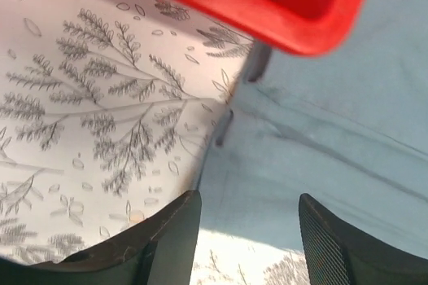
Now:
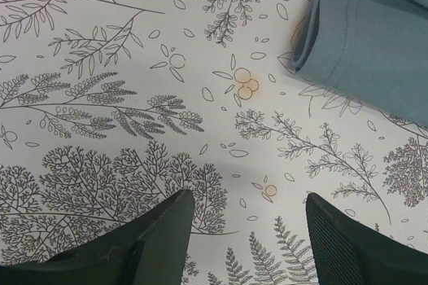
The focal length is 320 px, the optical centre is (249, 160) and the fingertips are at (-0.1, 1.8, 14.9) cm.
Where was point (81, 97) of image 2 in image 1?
out of view
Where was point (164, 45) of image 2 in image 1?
[64, 195]
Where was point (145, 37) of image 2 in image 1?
[45, 190]
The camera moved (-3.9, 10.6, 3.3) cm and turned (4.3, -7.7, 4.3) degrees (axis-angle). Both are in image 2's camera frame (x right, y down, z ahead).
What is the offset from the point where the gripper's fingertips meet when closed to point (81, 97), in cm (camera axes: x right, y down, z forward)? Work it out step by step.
Same point in image 1: out of view, so can't triangulate
Depth by eye ≈ 17.0 cm
Right of the camera = (x − centre x) × depth / focal length = (81 − 249) × 17.0 / 320 = -8.9 cm
Down from the camera = (y − centre y) × depth / focal length = (97 − 160) × 17.0 / 320 = -3.3 cm
From the fingertips = (right, down, depth) − fingertips = (-8.9, -3.3, 17.0) − (-0.1, 1.8, 14.9) = (-8.8, -5.1, 2.1) cm
If I closed now, would that point be between the fingertips? no
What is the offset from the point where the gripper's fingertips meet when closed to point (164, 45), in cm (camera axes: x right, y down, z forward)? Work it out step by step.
Same point in image 1: (64, 195)
Lens distortion: small
With the camera's turn undone = (64, 195) rotated by (-4.3, 7.7, -4.3) degrees = (119, 228)
Disparity in y = 228 − 45 = 183 px
Pixels from centre = 228 − 160 = 68 px
Depth = (focal length × move down − pixels from centre × move ahead) / disparity = (320 × 10.6 − 68 × 3.3) / 183 = (3392 − 224.4) / 183 = 3167.6 / 183 = 17.3 cm
Right of the camera = (x − centre x) × depth / focal length = (164 − 249) × 17.3 / 320 = -4.6 cm
Down from the camera = (y − centre y) × depth / focal length = (45 − 160) × 17.3 / 320 = -6.2 cm
From the fingertips = (right, down, depth) − fingertips = (-4.6, -6.2, 17.3) − (-0.1, 1.8, 14.9) = (-4.5, -8.0, 2.4) cm
If I closed now, would that point be between the fingertips? no
